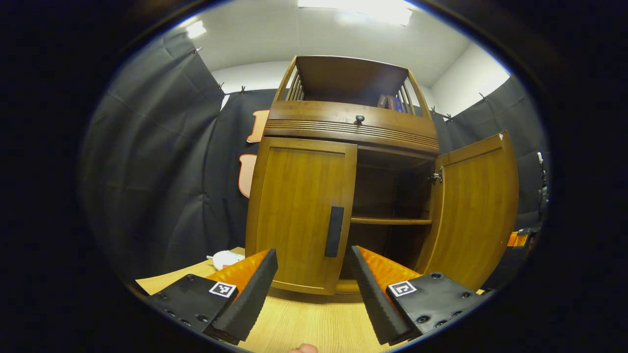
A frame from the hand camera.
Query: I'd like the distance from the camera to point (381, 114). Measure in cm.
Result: about 41.8cm
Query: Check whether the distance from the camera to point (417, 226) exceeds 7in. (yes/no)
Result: yes
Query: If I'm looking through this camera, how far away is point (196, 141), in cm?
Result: about 79.8cm
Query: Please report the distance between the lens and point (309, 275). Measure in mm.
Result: about 375mm
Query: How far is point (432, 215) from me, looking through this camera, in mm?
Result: about 367mm
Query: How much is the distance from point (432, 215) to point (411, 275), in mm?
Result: about 415mm
